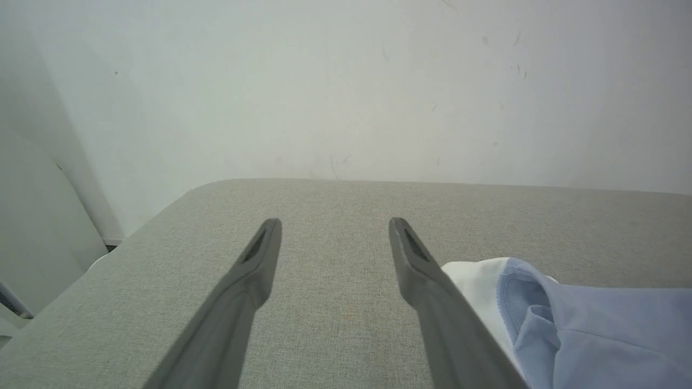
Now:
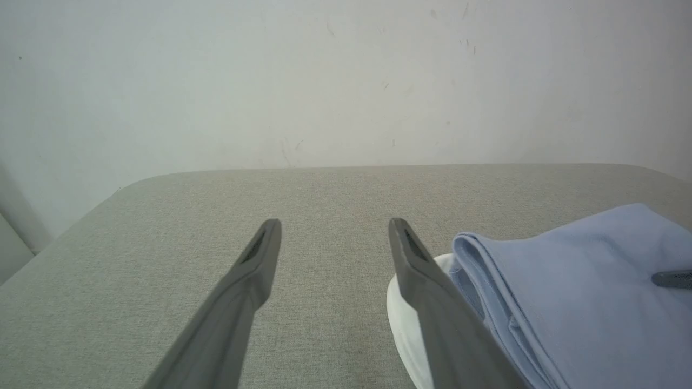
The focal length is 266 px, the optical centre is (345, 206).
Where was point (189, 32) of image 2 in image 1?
[260, 56]
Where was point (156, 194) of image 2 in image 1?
[225, 196]
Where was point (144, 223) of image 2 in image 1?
[217, 220]
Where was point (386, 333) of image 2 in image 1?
hidden
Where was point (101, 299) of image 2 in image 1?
[188, 281]
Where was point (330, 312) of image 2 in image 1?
[385, 309]
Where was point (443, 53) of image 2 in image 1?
[492, 77]
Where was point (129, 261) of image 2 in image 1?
[208, 251]
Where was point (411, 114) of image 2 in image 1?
[458, 134]
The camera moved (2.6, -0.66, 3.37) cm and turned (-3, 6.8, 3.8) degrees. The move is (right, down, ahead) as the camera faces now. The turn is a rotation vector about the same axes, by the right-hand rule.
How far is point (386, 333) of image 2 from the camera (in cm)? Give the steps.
Same point in image 1: hidden, so can't triangulate
Depth ≈ 20.5 cm
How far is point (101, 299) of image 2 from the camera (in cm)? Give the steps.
Same point in image 1: (188, 281)
Lens distortion: too large to triangulate
Depth ≈ 23.8 cm
